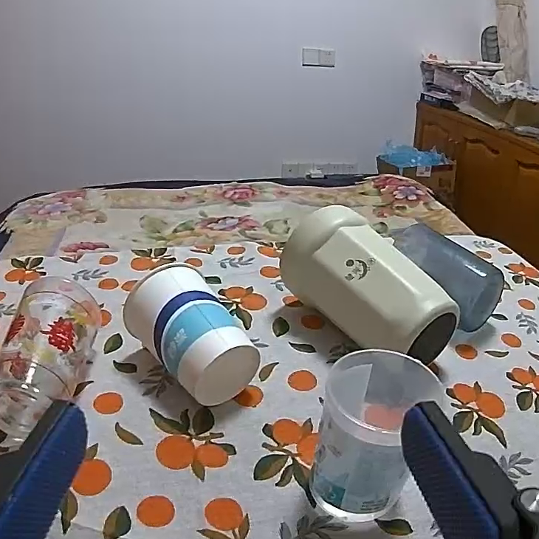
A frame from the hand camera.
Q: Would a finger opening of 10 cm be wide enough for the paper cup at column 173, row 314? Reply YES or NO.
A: YES
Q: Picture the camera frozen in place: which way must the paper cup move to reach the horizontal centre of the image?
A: Right
